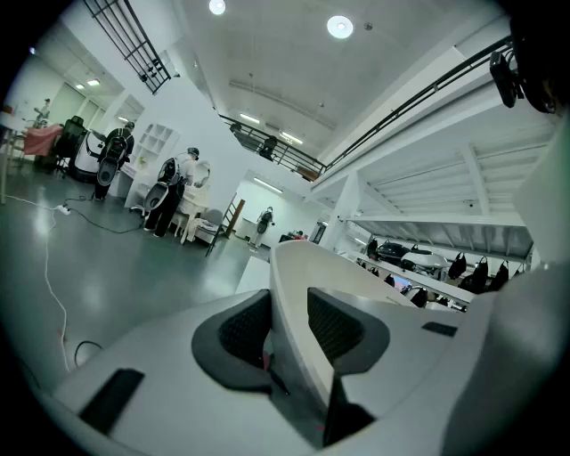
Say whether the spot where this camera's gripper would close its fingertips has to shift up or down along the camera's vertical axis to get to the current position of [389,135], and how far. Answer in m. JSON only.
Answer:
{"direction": "up", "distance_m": 1.214}

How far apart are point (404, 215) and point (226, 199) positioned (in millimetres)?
4259

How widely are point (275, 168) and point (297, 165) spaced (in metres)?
0.930

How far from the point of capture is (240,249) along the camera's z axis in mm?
3557

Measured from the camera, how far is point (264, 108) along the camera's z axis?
17.430 feet

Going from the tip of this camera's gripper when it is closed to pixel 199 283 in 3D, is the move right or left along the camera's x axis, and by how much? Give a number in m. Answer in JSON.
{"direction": "left", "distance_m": 1.124}

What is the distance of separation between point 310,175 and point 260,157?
185.2cm

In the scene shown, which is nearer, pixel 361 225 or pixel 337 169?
pixel 361 225

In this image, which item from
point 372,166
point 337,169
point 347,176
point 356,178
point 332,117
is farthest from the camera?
point 332,117

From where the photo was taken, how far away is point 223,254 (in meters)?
2.696

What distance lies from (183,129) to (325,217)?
18.435 feet

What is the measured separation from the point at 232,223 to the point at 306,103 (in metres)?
5.593

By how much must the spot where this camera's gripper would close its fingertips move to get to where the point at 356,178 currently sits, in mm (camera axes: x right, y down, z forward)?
(1116, -813, 1848)

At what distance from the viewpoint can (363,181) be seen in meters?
1.990

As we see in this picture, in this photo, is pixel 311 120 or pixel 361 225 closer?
pixel 361 225

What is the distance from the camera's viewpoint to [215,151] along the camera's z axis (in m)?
2.466

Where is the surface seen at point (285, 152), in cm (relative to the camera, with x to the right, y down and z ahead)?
(-4.4, -259.2, 442.6)

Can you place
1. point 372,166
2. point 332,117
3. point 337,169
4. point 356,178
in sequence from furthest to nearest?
point 332,117
point 337,169
point 356,178
point 372,166

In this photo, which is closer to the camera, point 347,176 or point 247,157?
point 347,176

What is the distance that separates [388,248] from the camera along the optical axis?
42.12 inches

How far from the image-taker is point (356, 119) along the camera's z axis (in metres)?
3.518

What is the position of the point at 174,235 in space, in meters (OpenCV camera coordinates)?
(-2.201, 0.193, 2.182)

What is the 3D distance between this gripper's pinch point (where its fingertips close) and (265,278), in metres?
0.756

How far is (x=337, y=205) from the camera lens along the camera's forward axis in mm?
2082

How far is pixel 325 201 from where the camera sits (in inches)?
183.76

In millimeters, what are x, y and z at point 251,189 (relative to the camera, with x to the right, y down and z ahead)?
(-1365, -1424, 5050)

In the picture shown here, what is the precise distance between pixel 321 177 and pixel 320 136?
4.010 meters
